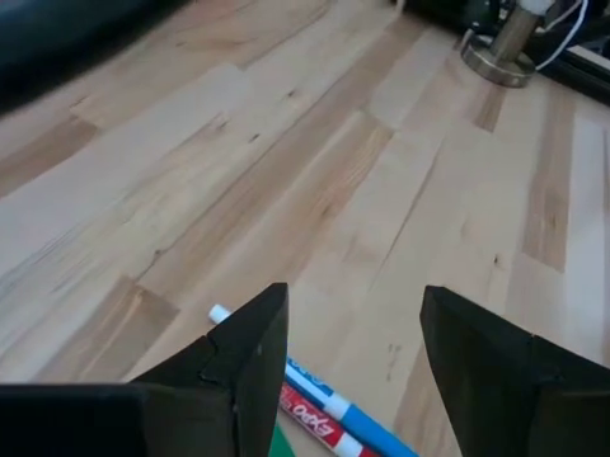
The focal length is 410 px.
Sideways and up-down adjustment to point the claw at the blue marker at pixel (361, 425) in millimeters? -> 10 right; 107 down
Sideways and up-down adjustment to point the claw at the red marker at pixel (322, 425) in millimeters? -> 10 left; 106 down
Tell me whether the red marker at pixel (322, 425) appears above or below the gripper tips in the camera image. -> below
